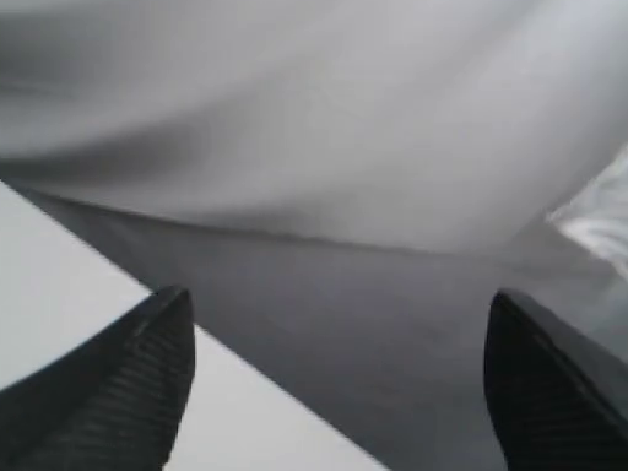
Question: Can you tell me which is farther away, point (113, 306) or point (99, 68)?
Answer: Point (99, 68).

Question: How far from the camera would you say point (362, 268) is? No need to be exact.
Answer: 883 millimetres.

Question: Point (225, 353) closer than point (150, 244)? Write 1 for yes and 0 for no.
Answer: 1

Question: How much is the distance from point (113, 306) to point (362, 268)? No need to be exact.
Answer: 356 millimetres.

Question: Are the camera and point (131, 162) more than 2500 millimetres apart? Write 1 for yes and 0 for no.
Answer: 0

Question: what depth is point (129, 380) at
No need to be exact.
Answer: 89 millimetres.

